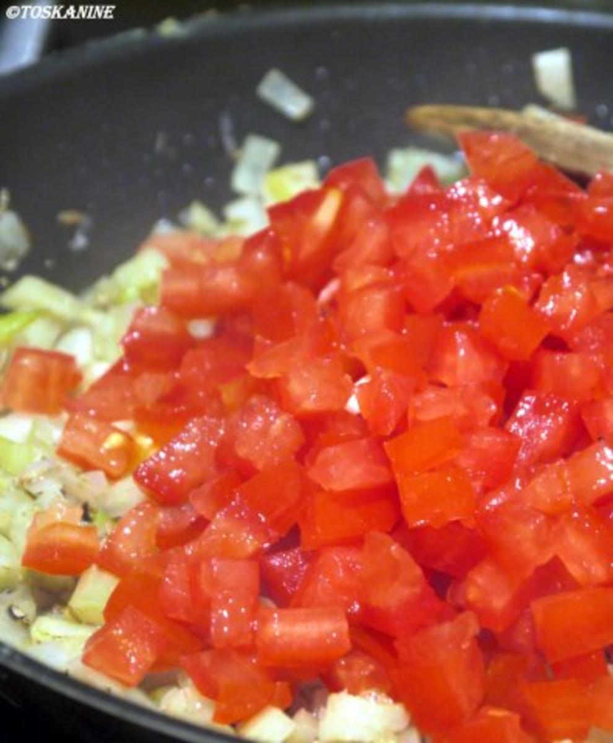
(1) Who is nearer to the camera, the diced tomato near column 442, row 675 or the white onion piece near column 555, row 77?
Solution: The diced tomato
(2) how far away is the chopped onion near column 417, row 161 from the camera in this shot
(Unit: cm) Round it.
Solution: 33 centimetres
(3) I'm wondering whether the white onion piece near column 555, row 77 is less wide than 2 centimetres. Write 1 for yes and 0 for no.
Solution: 1
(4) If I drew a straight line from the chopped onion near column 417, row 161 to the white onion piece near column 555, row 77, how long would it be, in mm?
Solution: 32 millimetres
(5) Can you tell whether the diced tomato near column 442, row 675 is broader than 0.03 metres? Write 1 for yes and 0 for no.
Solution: 0
